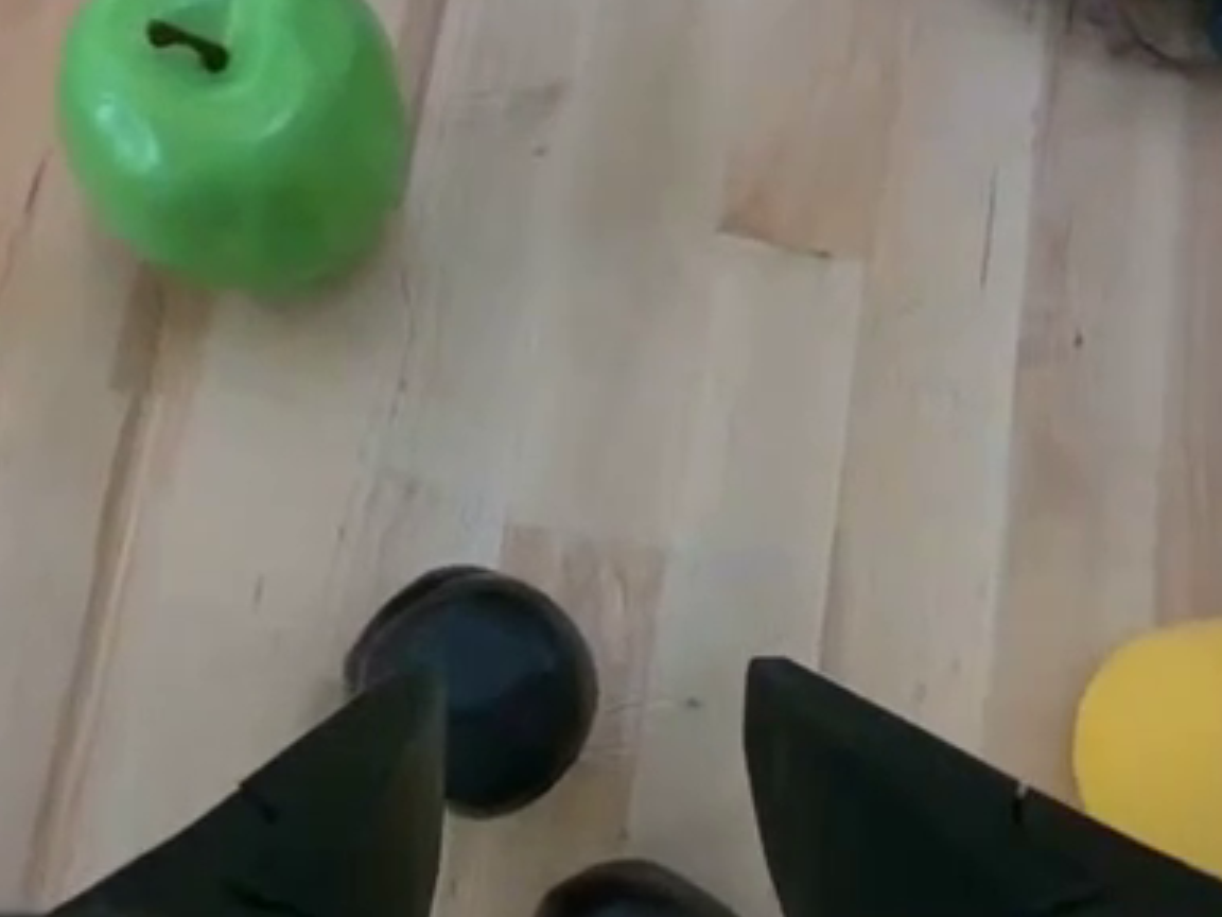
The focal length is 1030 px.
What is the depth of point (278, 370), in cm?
27.5
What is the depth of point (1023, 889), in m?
0.061
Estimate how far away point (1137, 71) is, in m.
0.308
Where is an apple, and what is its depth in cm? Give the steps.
Position in the image: (233, 119)
Edges: (68, 151), (395, 80)
Apparent size = sqrt((395 - 68)^2 + (151 - 80)^2) = 335 px
True size: about 7.4 cm
Distance = focal length * true size / apparent size = 1030 * 7.4 / 335 = 22.8 cm
